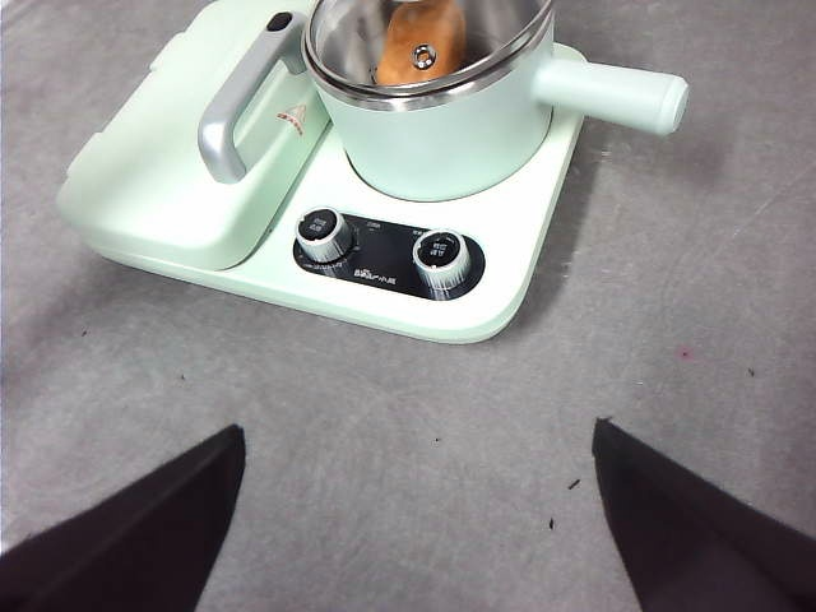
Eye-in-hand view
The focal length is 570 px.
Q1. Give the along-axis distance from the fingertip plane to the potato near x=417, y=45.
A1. 280 mm

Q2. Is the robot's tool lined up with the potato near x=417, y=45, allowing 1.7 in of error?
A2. no

